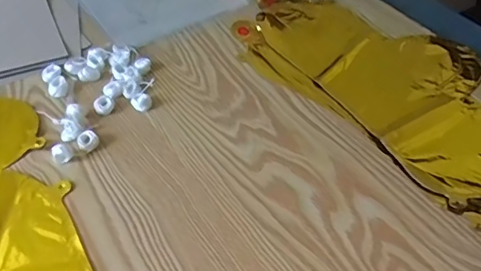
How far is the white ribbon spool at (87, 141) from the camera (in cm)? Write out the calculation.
Opposite edges: (79, 149), (96, 133)
Physical size ≈ 2.3 cm
Apparent size = √((96 − 79)² + (149 − 133)²) = 23 px
Focal length ≈ 480 px
Distance from the camera = focal length × physical size ÷ apparent size = 480 × 2.3 ÷ 23 = 48.0 cm
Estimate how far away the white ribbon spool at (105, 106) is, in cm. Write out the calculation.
Opposite edges: (92, 104), (114, 104)
Physical size ≈ 2.4 cm
Apparent size = 114 − 92 = 22 px
Distance from the camera = focal length × physical size ÷ apparent size = 480 × 2.4 ÷ 22 = 52.4 cm
